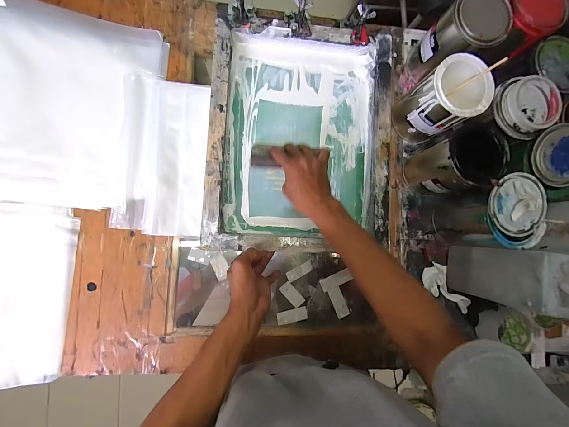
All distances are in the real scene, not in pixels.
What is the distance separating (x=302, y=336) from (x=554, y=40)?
74.0cm

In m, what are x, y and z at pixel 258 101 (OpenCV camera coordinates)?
(-0.056, -0.237, 0.547)

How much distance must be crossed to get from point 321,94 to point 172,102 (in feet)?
1.019

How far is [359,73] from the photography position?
0.571 metres

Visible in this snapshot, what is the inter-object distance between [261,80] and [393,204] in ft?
1.283

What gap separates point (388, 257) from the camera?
14.07 inches

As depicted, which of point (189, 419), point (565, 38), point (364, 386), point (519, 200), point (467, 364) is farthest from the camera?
point (565, 38)

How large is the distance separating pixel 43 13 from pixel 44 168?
30.3 cm

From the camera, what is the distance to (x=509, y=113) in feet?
1.460

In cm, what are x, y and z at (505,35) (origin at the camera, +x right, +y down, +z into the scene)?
(39.8, -32.1, 46.5)

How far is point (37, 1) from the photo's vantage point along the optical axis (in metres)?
0.502

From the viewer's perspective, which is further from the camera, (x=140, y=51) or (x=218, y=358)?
(x=140, y=51)

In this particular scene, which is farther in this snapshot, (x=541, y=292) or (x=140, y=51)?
(x=140, y=51)

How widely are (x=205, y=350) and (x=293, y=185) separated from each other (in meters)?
0.274

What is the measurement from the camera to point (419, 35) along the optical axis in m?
0.605

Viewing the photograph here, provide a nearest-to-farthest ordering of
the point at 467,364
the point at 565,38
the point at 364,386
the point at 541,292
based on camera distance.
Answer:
the point at 467,364 → the point at 364,386 → the point at 541,292 → the point at 565,38

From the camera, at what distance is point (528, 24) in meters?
0.460

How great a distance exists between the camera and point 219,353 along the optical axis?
0.356 meters

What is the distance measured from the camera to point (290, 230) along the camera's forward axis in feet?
1.752

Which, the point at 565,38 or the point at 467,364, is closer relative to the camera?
the point at 467,364

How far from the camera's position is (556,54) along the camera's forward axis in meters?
0.475

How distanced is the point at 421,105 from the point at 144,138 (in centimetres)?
53.4

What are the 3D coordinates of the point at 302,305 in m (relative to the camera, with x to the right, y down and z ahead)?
(0.037, 0.191, 0.536)
